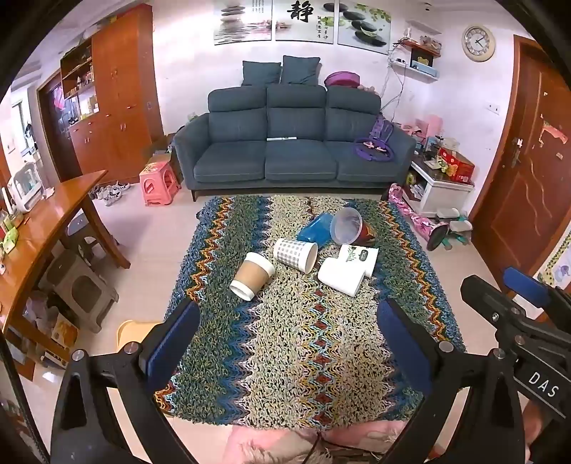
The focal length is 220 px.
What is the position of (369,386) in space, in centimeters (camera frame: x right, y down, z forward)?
(15.3, 27.0, 31.4)

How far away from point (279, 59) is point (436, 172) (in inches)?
74.52

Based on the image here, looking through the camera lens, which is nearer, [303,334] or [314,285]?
[303,334]

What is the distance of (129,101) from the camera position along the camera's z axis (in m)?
1.534

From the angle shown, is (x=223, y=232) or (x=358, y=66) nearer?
(x=223, y=232)

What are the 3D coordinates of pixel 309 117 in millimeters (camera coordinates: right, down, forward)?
(228, -1206, 1936)

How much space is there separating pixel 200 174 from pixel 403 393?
183.9 centimetres

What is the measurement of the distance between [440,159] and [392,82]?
3.462ft

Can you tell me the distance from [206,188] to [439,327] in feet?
6.060

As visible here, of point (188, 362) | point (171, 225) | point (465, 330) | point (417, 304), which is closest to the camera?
point (188, 362)

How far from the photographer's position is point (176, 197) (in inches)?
76.54

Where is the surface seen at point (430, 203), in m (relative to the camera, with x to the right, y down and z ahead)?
(1.273, -0.315, 1.626)

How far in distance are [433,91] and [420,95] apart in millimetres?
217

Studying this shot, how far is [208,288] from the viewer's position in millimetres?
469

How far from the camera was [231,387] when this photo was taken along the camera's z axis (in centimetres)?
31.6

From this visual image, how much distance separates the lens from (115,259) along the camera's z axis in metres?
1.215

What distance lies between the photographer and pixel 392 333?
0.297 feet

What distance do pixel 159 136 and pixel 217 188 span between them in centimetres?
120.6

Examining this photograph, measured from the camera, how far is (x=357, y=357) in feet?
1.185

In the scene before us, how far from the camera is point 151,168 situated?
5.634 ft

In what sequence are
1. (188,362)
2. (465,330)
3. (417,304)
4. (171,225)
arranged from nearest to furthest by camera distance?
(188,362) → (417,304) → (465,330) → (171,225)

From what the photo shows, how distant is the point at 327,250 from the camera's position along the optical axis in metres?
0.565

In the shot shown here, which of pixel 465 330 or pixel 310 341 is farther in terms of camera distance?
pixel 465 330
